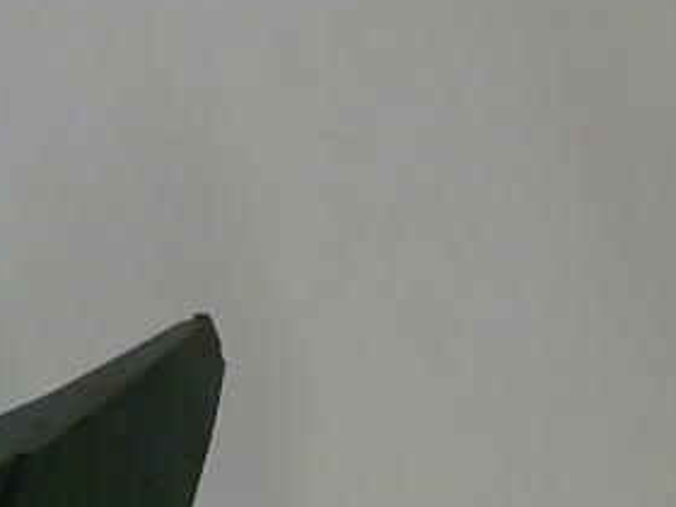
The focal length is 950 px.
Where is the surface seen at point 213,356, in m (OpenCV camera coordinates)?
(-0.019, 0.016, 0.156)

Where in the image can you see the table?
[445,6]

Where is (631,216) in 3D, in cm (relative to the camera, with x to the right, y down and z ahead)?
(12.3, -1.6, 38.1)

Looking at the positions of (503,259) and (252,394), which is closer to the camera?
(252,394)

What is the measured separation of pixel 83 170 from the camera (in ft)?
0.977

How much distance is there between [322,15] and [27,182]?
4.65 inches

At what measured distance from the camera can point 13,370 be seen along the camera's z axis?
278 mm

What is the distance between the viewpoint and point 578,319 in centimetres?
35.8

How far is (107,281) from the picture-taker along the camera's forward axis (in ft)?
0.961

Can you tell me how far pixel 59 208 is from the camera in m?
0.293

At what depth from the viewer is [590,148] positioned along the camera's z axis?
0.380 m

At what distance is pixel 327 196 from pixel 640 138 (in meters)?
0.152

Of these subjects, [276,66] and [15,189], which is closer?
[15,189]

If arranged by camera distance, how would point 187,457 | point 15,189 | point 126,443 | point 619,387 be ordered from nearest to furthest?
1. point 126,443
2. point 187,457
3. point 15,189
4. point 619,387

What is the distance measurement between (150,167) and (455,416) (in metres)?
0.130

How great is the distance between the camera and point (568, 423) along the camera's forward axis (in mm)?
346

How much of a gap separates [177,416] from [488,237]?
22.9 cm

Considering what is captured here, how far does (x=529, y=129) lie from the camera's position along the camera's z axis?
1.214 feet
